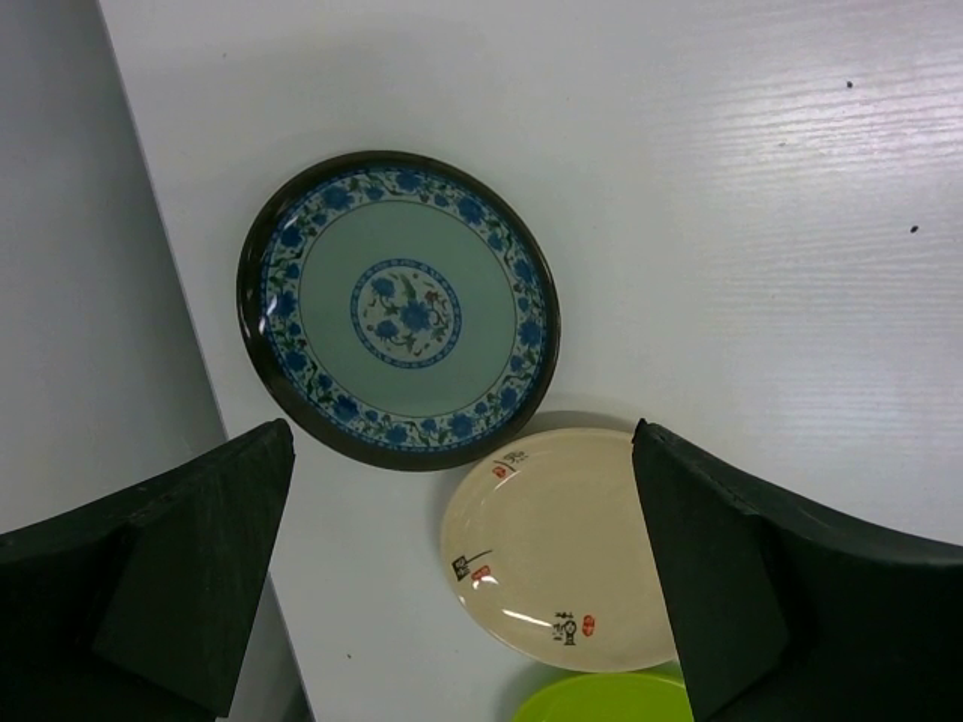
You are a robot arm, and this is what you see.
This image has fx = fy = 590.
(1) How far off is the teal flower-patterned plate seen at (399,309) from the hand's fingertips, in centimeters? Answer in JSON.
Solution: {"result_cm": 14.0}
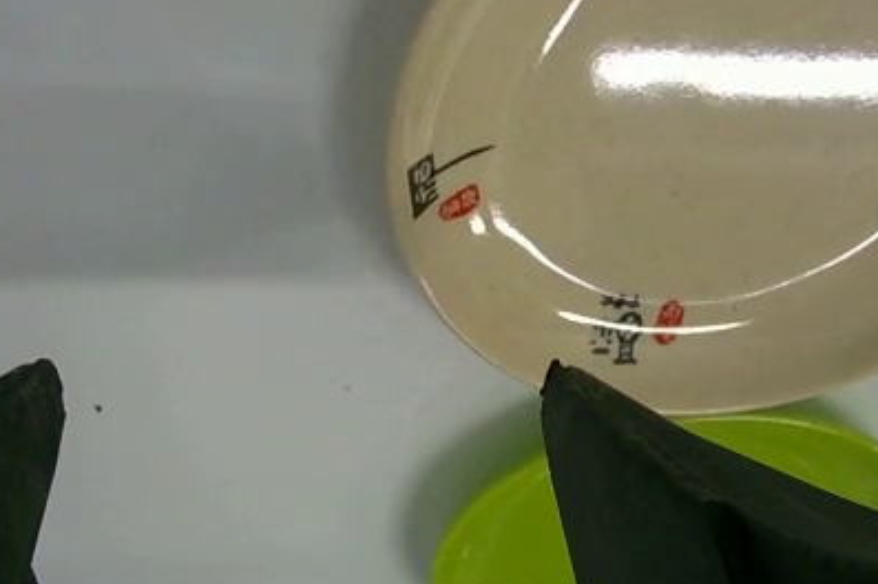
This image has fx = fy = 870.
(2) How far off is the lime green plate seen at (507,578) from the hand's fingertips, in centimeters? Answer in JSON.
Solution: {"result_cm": 17.4}
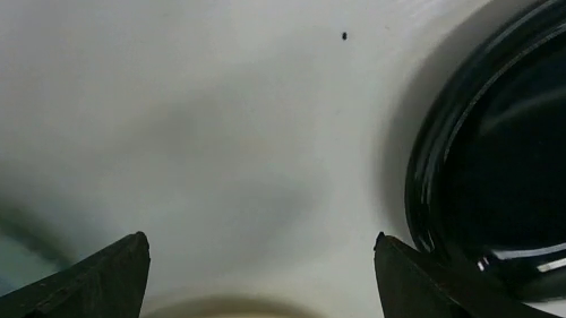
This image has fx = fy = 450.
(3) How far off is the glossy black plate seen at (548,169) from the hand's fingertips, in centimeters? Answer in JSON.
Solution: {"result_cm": 13.0}
